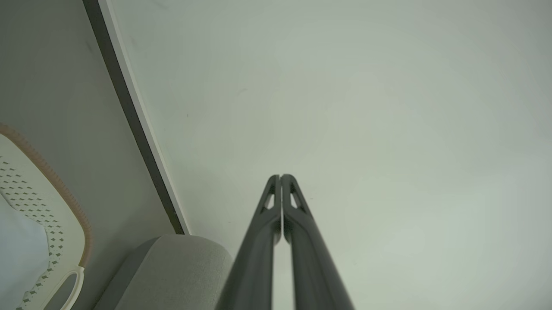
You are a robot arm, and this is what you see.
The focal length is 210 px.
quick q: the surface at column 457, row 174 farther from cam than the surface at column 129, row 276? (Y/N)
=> Y
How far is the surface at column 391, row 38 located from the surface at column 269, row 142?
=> About 42.4 cm
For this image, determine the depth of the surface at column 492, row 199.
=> About 76.0 cm
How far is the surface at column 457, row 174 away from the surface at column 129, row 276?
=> About 107.7 cm
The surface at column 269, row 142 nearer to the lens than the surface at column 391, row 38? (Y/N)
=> N
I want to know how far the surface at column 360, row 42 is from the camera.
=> About 51.4 cm
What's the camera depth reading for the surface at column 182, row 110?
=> About 63.4 cm
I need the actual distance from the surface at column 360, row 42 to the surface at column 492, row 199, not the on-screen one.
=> About 79.5 cm
